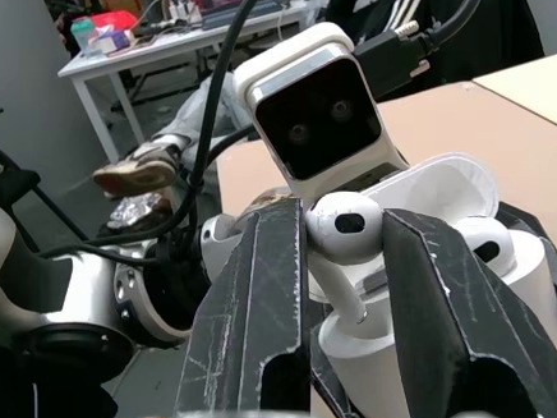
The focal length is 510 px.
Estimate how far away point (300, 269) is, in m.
0.071
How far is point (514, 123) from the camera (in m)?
0.592
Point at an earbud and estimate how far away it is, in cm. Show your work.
Location: (344, 223)
Opposite edges: (344, 192), (344, 265)
Size in pixels = 265 - 192 = 73 px
True size ≈ 1.5 cm
Depth = focal length · true size / size in pixels = 510 · 1.5 / 73 = 10.5 cm
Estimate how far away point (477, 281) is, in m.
0.070
